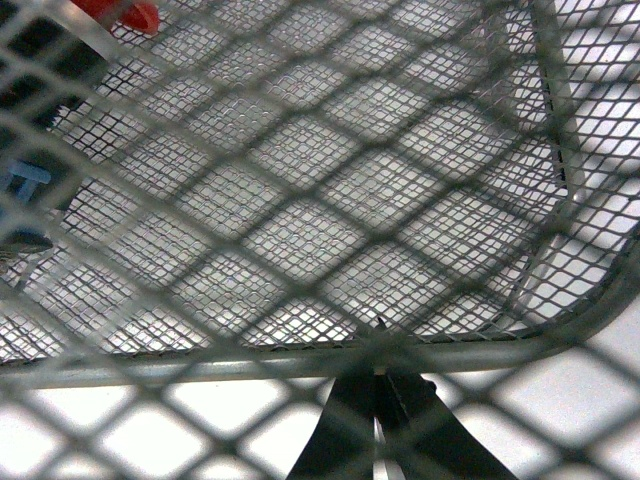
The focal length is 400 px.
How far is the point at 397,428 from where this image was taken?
0.234 feet

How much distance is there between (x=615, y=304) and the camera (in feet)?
0.34

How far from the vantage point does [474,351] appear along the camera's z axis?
9.9cm

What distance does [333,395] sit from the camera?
7.4 cm

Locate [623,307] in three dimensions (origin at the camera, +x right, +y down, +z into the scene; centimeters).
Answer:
(7.9, 1.6, 10.3)

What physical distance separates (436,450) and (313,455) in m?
0.02

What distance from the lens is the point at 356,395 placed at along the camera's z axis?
74 millimetres

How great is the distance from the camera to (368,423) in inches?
2.66

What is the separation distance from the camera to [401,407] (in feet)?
0.23

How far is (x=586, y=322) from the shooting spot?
0.335 feet

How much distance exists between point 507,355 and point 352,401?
0.157 feet

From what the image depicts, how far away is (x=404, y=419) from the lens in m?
0.07

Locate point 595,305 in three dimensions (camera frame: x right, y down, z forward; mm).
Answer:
(73, 16, 104)

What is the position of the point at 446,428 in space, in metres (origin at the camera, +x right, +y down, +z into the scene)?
(0.021, 0.030, 0.065)
